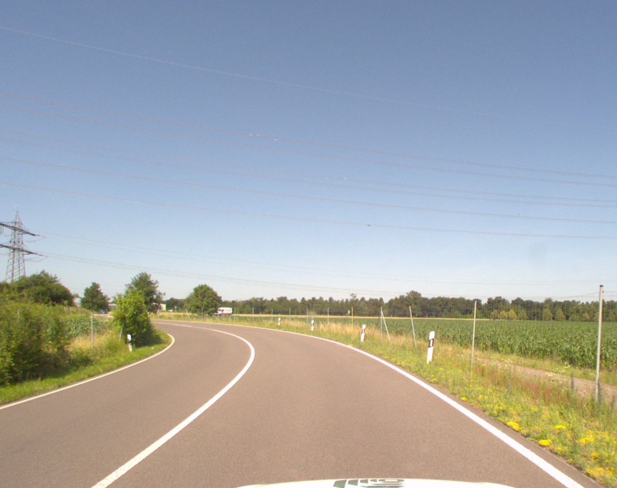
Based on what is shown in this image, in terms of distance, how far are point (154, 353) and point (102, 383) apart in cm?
939

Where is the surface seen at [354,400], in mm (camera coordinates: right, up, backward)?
(830, -2761, -7448)

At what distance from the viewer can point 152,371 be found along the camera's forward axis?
1419 cm

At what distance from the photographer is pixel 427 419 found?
226 inches

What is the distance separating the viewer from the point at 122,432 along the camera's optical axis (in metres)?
6.16

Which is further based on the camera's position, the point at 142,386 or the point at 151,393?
the point at 142,386

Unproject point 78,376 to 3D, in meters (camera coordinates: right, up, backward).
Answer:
(-6.47, -3.76, -12.87)

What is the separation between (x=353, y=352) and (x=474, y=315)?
6.64 meters

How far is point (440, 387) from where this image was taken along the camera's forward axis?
825 cm

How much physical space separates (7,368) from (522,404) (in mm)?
12246

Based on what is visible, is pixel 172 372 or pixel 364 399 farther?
pixel 172 372

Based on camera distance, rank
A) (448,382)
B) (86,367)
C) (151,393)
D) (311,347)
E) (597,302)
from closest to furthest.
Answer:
(597,302), (448,382), (151,393), (86,367), (311,347)

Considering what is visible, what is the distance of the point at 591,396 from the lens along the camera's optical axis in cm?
564

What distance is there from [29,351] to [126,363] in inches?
175

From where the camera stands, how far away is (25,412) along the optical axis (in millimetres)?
8339

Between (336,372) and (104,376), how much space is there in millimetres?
7172

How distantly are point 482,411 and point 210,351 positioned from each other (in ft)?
53.0

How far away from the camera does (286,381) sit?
33.2 ft

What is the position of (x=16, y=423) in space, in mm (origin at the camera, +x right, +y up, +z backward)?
(-4732, -2925, -7413)

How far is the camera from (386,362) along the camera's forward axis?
12.9 metres

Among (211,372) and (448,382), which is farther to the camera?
(211,372)

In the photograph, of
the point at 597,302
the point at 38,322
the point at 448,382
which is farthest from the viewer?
the point at 38,322

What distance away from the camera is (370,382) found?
9368 mm
